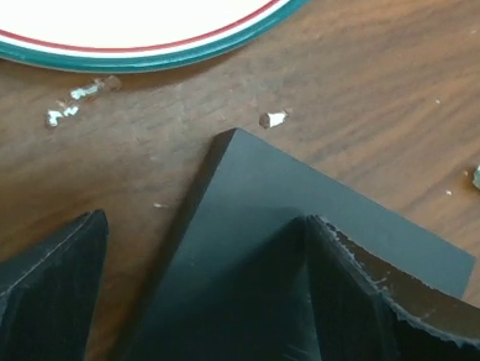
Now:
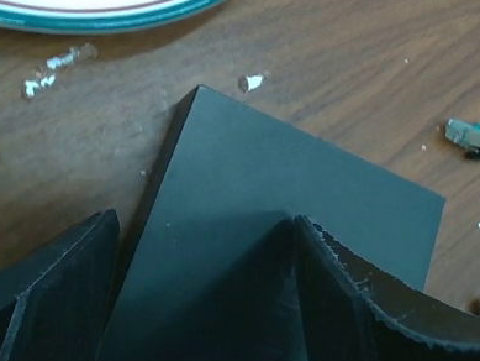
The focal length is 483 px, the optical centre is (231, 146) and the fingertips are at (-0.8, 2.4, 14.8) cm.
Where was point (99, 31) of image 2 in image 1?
[121, 72]
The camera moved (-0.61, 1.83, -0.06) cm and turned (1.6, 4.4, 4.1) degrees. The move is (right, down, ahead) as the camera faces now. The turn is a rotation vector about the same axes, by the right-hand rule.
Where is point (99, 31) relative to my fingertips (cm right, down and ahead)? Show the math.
Same point in image 1: (121, 72)
Lens distortion: small
Corrected for the turn = (121, 72) rotated by (-1.6, -4.4, -4.1) degrees = (77, 94)
Shift in y = 94 - 31 = 63 px
Pixels from centre = 94 - 146 = -52 px
Depth = (focal length * move down - pixels from centre * move ahead) / shift = (483 * 1.83 - (-52) * (-0.06)) / 63 = (883.89 - 3.12) / 63 = 880.77 / 63 = 14.0 cm
Right of the camera = (x - centre x) * depth / focal length = (99 - 231) * 14.0 / 483 = -3.8 cm
Down from the camera = (y - centre y) * depth / focal length = (31 - 146) * 14.0 / 483 = -3.3 cm
From the fingertips = (right, down, depth) - fingertips = (-3.8, -3.3, 14.0) - (-0.8, 2.4, 14.8) = (-3.0, -5.7, -0.8) cm
Between the fingers? no
